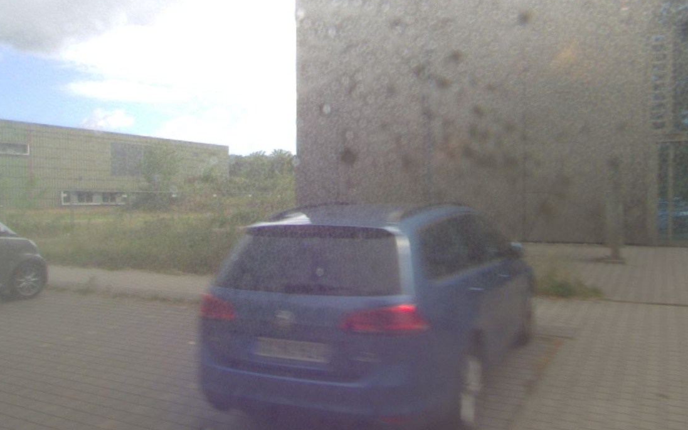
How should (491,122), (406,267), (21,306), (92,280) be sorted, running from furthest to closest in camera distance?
(491,122), (92,280), (21,306), (406,267)

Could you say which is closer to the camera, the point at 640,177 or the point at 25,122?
the point at 640,177

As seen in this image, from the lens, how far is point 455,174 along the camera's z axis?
681 inches

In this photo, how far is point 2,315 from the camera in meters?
8.00

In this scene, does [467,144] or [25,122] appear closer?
[467,144]

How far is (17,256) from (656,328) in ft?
28.3

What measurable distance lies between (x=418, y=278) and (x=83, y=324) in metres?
5.40

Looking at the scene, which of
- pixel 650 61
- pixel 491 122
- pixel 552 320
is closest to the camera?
pixel 552 320

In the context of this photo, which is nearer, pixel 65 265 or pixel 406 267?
pixel 406 267

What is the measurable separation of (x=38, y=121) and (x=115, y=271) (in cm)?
6708

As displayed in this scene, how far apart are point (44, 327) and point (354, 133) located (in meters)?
12.6

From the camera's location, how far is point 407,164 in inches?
703

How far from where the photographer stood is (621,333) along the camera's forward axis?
22.3 feet

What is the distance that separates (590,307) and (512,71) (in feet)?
31.6

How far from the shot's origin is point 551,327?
7.03 metres

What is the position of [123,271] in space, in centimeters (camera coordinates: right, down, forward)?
(-440, 108, 1198)

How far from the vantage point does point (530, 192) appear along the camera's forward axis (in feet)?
53.8

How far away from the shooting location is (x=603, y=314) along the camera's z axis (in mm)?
7776

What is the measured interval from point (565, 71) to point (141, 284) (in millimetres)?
11623

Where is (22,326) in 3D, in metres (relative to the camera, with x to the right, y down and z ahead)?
(-3.96, 1.33, 7.32)

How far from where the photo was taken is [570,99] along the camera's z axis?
15.9 metres

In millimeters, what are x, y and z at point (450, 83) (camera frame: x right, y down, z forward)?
(2928, -3502, 17302)

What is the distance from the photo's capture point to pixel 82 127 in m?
75.8
